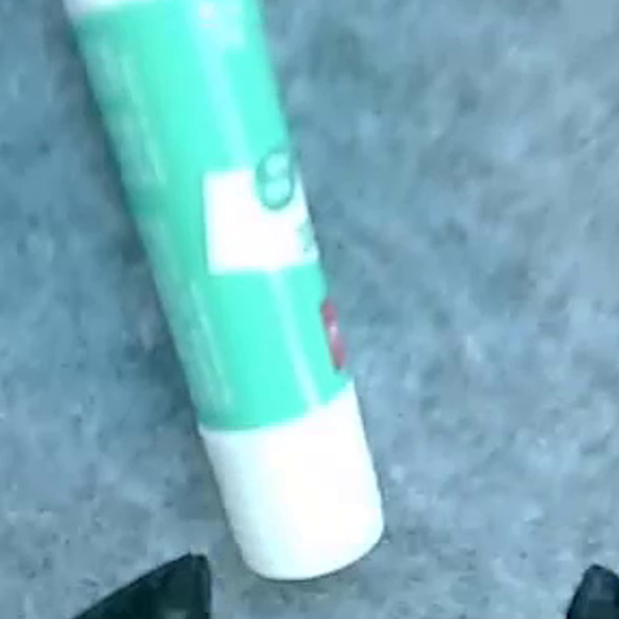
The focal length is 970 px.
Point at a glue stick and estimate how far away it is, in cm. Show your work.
Pixel: (206, 211)
Opposite edges: (143, 241), (304, 191)
Size in pixels = √((304 − 143)² + (241 − 191)²) = 169 px
Physical size ≈ 2.0 cm
Depth = focal length × physical size / size in pixels = 970 × 2.0 / 169 = 11.5 cm
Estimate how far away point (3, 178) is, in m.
0.120
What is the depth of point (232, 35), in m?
0.102
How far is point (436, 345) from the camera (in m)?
0.129
